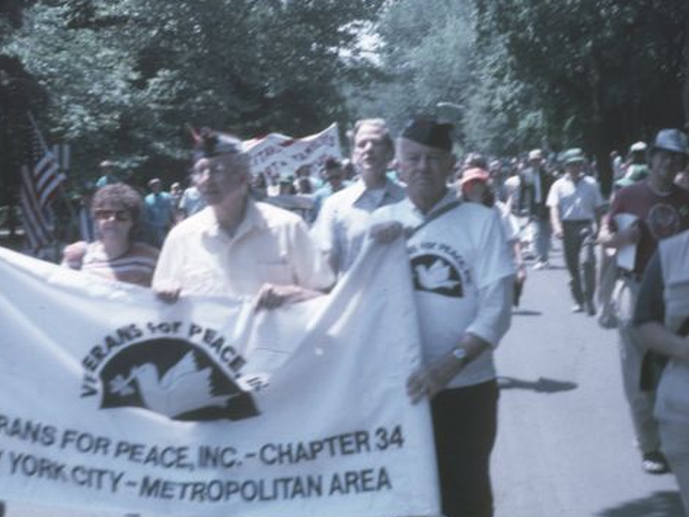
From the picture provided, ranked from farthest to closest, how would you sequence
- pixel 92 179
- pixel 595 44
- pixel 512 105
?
pixel 512 105 → pixel 92 179 → pixel 595 44

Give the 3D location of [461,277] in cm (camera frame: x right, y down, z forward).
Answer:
(41, 7, 483)

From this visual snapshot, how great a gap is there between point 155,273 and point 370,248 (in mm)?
1350

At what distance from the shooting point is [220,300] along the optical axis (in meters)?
4.95

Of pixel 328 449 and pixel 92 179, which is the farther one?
pixel 92 179

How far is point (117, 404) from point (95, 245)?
189 centimetres

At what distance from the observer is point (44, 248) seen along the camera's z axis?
64.8 feet

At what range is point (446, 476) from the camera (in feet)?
16.2

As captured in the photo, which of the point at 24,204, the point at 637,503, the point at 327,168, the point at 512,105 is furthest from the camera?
the point at 512,105

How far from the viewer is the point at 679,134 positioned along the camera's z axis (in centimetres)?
770

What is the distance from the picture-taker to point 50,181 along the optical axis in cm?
1849

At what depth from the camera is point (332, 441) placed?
4833mm

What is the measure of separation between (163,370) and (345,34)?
32262 millimetres

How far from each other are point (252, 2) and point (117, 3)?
301cm

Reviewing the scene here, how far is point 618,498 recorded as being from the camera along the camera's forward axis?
721 cm

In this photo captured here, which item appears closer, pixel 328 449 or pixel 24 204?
pixel 328 449

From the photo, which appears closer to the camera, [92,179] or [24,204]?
[24,204]

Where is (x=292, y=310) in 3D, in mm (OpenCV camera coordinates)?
(-187, 187, 4927)

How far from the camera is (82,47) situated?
3013 centimetres

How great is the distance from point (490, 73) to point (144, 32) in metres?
19.1

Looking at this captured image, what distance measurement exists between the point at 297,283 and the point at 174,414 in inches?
26.5

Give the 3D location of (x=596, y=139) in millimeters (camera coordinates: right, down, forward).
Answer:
(8315, -3943, 45812)

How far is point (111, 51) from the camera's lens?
102 feet
